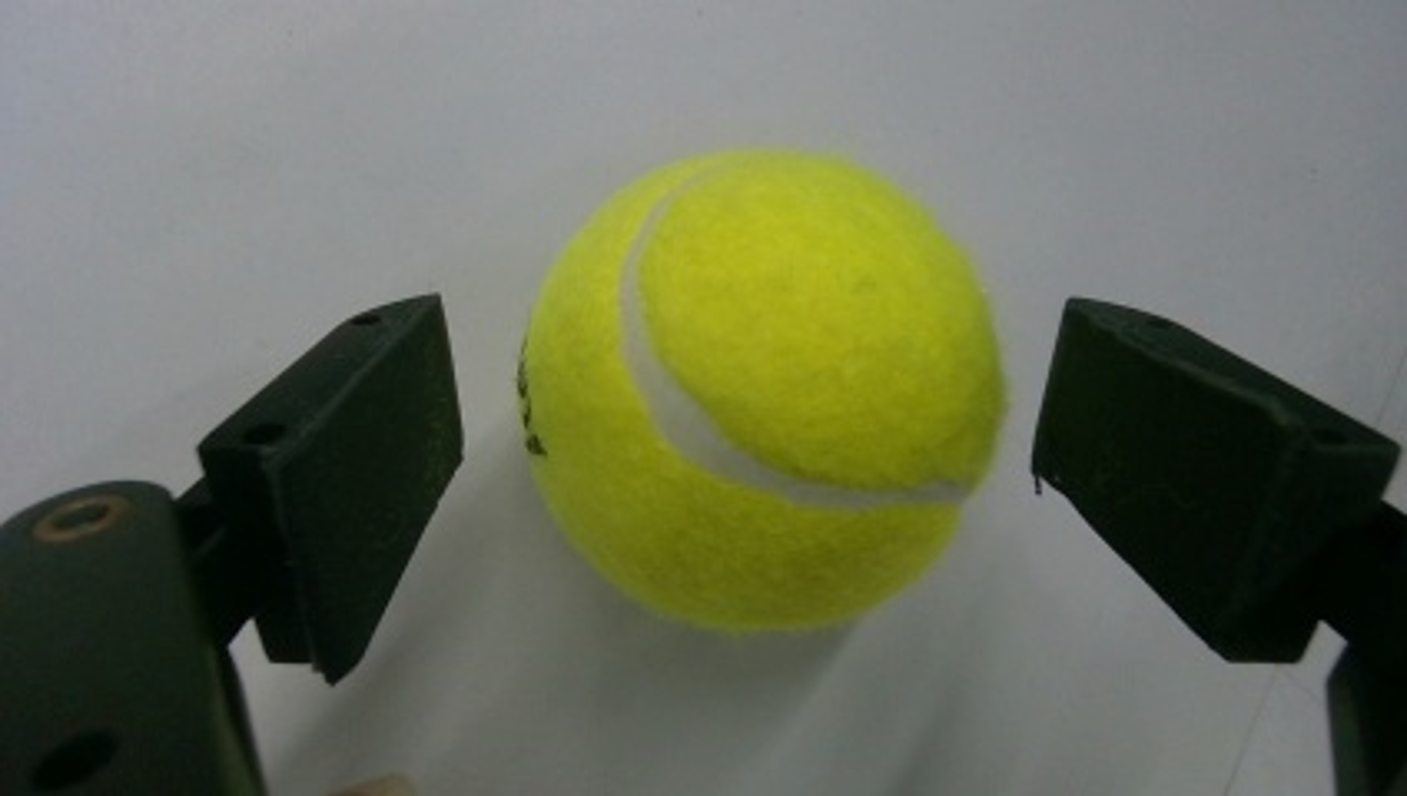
The tennis ball is approximately 5.7 cm in width.
In this image, the depth of the tennis ball is roughly 7.3 cm.
